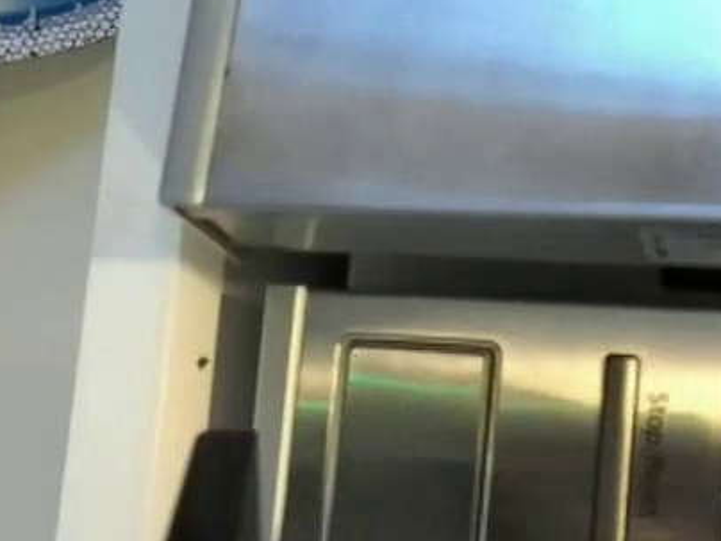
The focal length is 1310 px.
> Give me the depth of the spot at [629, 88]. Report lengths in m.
0.193 m.
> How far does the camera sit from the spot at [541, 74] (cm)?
19.8 cm.
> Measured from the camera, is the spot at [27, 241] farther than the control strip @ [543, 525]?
Yes.
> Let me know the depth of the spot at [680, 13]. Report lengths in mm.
194 mm.
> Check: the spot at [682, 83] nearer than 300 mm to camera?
Yes.
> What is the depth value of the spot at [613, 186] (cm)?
19.0 cm.
